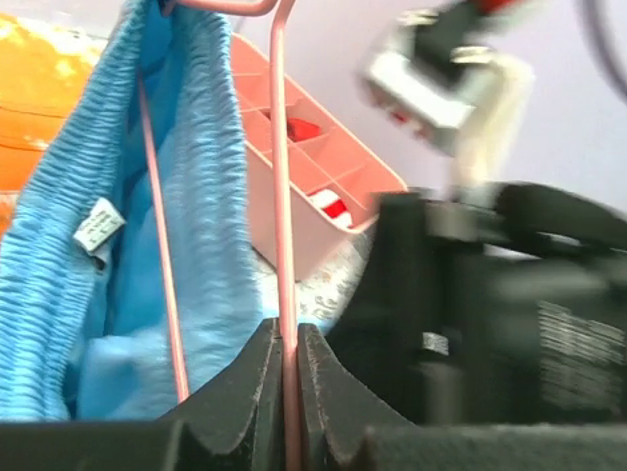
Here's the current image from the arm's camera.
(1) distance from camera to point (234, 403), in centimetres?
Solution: 8.5
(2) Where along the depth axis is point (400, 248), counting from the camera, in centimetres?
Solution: 15.4
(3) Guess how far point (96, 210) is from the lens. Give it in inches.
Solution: 9.5
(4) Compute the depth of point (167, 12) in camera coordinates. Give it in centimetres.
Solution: 22.3
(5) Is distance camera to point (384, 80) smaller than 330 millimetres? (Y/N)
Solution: Y
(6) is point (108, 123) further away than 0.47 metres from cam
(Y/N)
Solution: N
